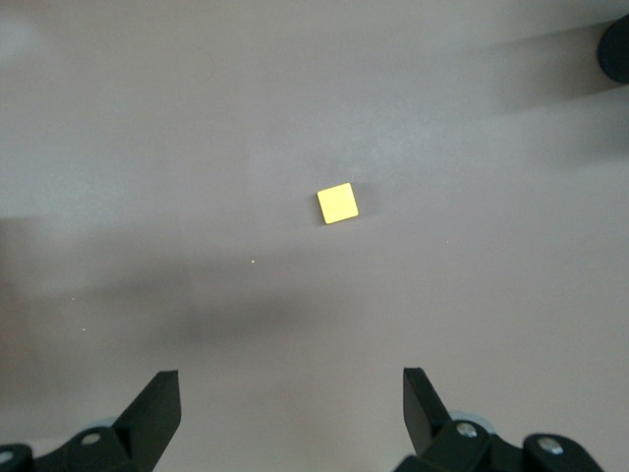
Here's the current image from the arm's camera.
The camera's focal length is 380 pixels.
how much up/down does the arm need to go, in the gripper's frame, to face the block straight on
Roughly 0.061 meters up.
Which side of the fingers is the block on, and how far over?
From here, 0.045 meters to the right.
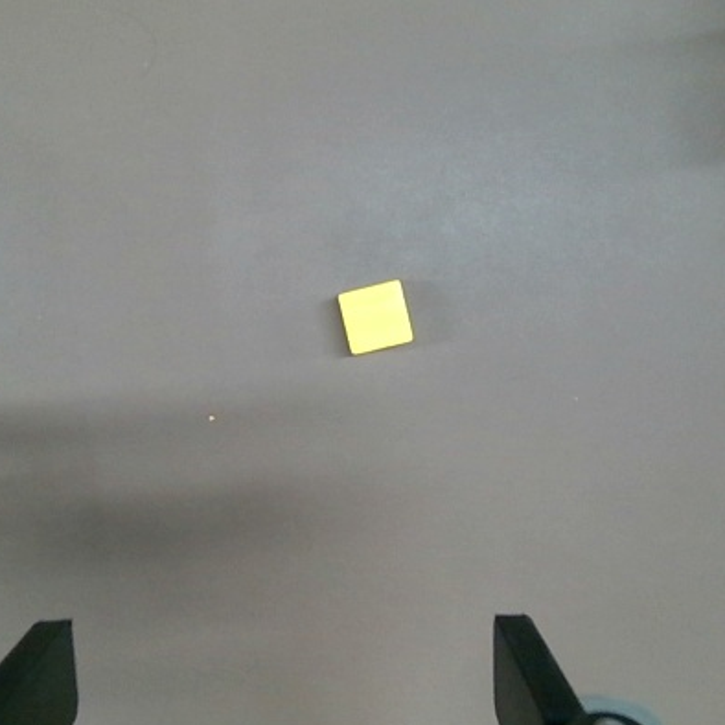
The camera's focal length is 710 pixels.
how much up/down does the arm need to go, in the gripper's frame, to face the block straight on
Roughly 0.054 meters up.
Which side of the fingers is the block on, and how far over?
From here, 0.048 meters to the right.
